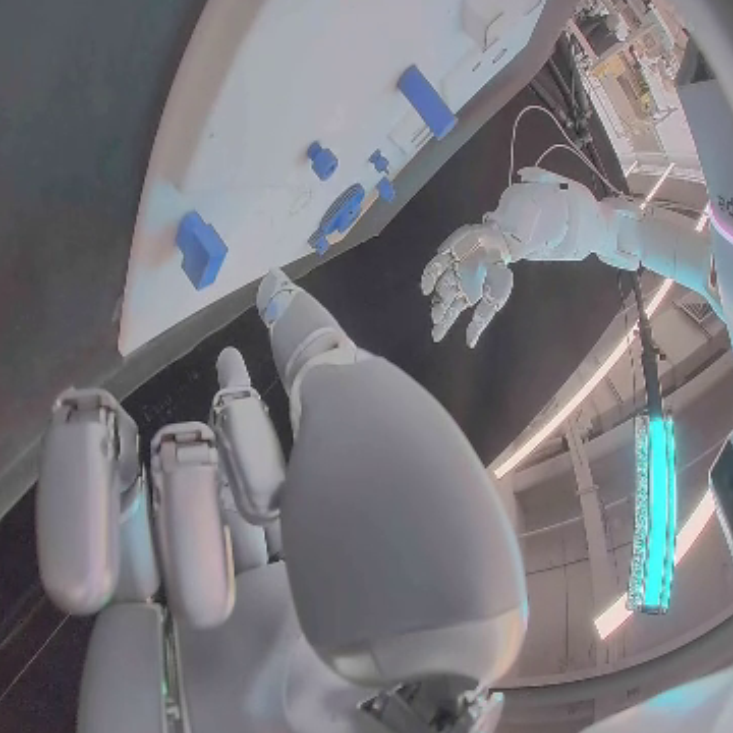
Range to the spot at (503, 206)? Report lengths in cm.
35.1 cm
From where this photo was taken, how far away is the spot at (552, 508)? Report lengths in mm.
2447 mm
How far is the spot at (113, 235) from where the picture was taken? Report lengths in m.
0.074 m
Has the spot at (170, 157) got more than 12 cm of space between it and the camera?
no
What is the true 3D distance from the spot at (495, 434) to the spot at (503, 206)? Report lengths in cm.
123.9 cm
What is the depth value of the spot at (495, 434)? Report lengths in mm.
1388 mm
